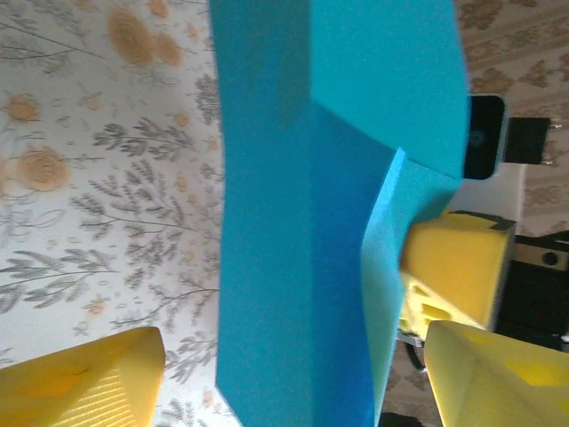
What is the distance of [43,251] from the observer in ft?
0.705

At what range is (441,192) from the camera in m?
0.126

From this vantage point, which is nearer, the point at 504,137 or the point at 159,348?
the point at 159,348

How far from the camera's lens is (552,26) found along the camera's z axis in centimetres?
58.7

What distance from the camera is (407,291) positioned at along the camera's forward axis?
4.51 inches

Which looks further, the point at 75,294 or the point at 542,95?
the point at 542,95

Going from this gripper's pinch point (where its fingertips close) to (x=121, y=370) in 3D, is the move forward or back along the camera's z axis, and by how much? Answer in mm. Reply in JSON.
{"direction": "back", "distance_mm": 23}

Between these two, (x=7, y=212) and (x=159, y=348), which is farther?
(x=7, y=212)

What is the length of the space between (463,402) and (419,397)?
765 mm

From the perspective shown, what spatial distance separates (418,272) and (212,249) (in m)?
0.275

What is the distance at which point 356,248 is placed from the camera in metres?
0.082

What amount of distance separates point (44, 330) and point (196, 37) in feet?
1.013

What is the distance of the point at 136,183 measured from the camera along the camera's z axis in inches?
11.08

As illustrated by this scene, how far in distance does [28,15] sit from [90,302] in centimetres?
19.3

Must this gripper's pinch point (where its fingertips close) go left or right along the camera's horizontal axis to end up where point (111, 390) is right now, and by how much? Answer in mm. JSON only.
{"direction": "left", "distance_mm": 36}

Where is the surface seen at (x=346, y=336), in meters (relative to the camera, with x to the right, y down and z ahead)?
(0.014, 0.030, 0.083)

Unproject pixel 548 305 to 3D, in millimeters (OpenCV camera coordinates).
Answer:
(112, 39, 147)

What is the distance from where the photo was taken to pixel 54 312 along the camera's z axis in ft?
0.712

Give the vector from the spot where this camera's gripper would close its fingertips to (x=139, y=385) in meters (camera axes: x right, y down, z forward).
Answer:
(-0.036, 0.005, -0.015)

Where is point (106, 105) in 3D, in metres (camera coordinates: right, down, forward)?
(-0.140, -0.084, 0.265)

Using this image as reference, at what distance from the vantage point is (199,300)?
32.9 cm

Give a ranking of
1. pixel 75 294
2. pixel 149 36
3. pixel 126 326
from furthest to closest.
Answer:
pixel 149 36 > pixel 126 326 > pixel 75 294

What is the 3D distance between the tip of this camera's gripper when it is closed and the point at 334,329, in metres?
0.016

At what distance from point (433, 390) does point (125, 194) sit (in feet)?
0.835

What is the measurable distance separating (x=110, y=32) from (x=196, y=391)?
315 mm

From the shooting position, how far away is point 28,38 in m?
0.222

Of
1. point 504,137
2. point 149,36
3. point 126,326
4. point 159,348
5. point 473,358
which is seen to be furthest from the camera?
point 149,36
